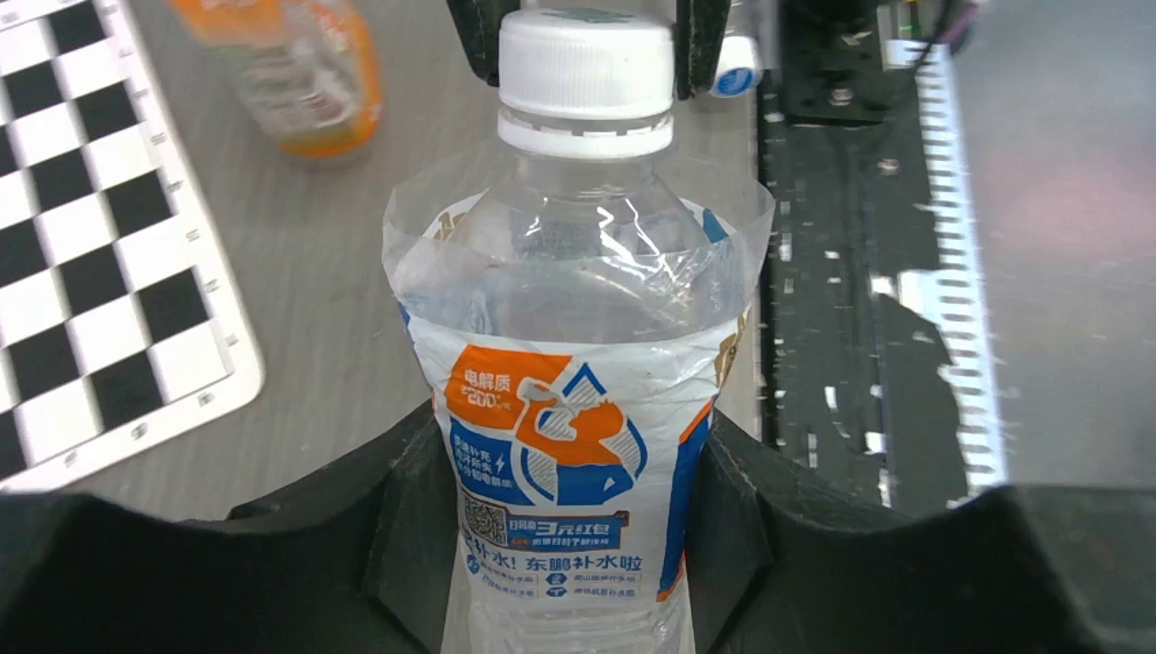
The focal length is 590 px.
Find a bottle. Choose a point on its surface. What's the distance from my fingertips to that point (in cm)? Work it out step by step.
Where the fingertips would meet: at (565, 401), depth ≈ 14.9 cm
Bottle: at (571, 282), depth ≈ 9.1 cm
Forward = object depth − fingertip depth = 9.1 − 14.9 = -5.8 cm
Right of the fingertips ≈ 0.2 cm
Down from the fingertips ≈ -2.5 cm
Distance = √(forward² + right² + down²) = √((-5.8)² + 0.2² + (-2.5)²) = 6.3 cm
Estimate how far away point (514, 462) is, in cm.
10.3
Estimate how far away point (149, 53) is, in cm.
39.1
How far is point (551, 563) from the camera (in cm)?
11.6
